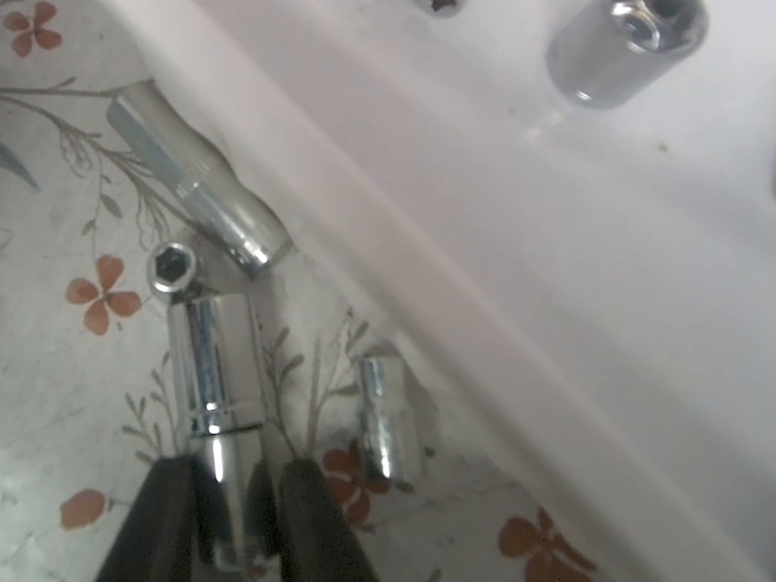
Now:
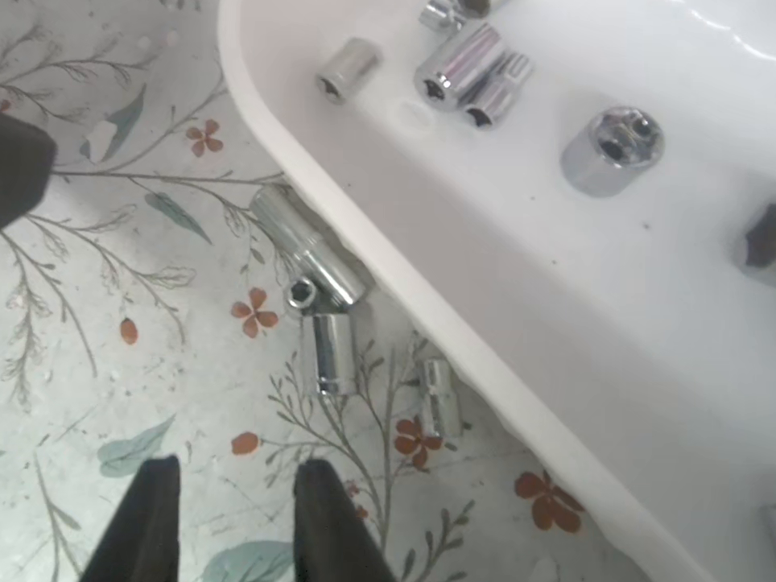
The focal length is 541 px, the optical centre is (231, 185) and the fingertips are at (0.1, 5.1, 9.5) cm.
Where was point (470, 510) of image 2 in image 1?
out of view
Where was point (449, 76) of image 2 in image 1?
out of view
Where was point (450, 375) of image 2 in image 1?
[404, 376]
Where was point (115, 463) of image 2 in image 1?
out of view
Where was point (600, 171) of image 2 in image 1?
[605, 68]
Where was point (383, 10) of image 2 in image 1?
out of view
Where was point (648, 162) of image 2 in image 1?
[684, 48]
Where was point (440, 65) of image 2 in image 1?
out of view
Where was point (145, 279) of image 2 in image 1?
out of view
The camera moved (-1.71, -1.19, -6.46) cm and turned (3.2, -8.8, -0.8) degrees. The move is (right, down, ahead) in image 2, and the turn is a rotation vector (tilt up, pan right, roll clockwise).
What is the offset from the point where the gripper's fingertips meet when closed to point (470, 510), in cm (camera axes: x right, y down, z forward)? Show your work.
Match in image 1: out of view, so can't triangulate
Depth ≈ 15.1 cm
Right of the camera ≈ 6.7 cm
Down from the camera ≈ 8.5 cm
Offset = (right, down, depth) - fingertips = (6.7, 8.5, 15.1) - (0.1, 5.1, 9.5) = (6.6, 3.4, 5.6) cm
Is that point where the fingertips would close? no
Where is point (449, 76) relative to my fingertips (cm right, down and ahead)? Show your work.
Match in image 1: out of view, so can't triangulate
Depth ≈ 17.8 cm
Right of the camera ≈ 7.2 cm
Down from the camera ≈ -3.4 cm
Offset = (right, down, depth) - fingertips = (7.2, -3.4, 17.8) - (0.1, 5.1, 9.5) = (7.1, -8.5, 8.3) cm
Is that point where the fingertips would close? no
